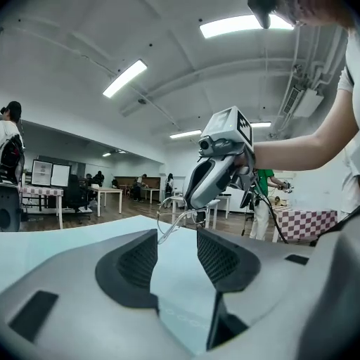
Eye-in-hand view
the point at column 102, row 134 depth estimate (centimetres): 248
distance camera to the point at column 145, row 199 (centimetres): 503
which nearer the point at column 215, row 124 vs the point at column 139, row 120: point at column 215, row 124
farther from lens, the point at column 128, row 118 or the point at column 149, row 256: point at column 128, row 118
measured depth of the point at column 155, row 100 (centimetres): 244
